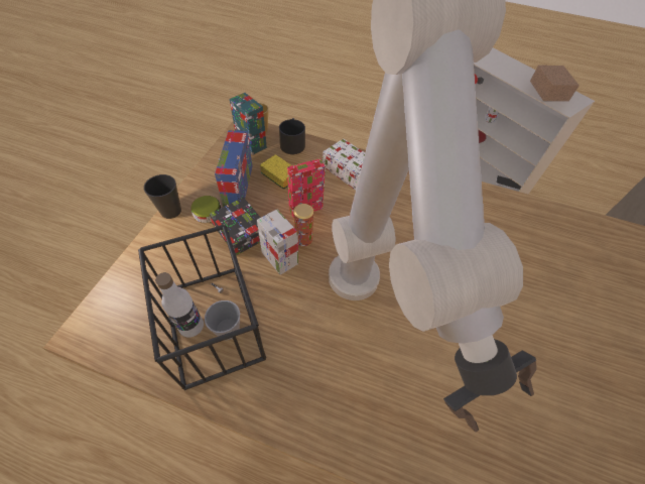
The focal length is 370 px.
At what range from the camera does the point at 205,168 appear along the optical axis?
4.107ft

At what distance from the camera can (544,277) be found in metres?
1.057

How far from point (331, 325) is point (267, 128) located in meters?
0.791

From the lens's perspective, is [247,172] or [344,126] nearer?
[247,172]

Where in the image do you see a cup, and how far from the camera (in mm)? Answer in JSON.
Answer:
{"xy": [223, 318], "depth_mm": 931}

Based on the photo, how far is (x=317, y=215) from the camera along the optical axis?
115.5 centimetres

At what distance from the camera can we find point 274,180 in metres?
1.218

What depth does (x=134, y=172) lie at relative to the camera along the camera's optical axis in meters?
2.466

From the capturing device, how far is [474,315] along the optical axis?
42.3 centimetres

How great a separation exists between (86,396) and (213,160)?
1234 millimetres

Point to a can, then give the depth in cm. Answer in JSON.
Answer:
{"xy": [303, 223], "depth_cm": 99.2}

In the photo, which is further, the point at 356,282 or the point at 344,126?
the point at 344,126

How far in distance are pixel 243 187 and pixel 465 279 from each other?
87.0 centimetres

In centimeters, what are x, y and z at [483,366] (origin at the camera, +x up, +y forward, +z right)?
(-15.2, 45.7, 19.7)

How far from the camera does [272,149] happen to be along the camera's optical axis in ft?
4.338

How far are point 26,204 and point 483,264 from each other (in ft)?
8.957

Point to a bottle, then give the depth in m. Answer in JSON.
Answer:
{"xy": [179, 307], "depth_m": 0.797}

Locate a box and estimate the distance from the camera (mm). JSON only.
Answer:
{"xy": [344, 161], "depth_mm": 1205}

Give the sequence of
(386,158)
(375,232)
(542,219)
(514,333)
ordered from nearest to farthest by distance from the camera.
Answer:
(386,158)
(375,232)
(514,333)
(542,219)

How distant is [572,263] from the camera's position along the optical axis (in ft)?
3.577

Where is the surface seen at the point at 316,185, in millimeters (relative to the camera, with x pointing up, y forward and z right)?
(163, 1071, -16)
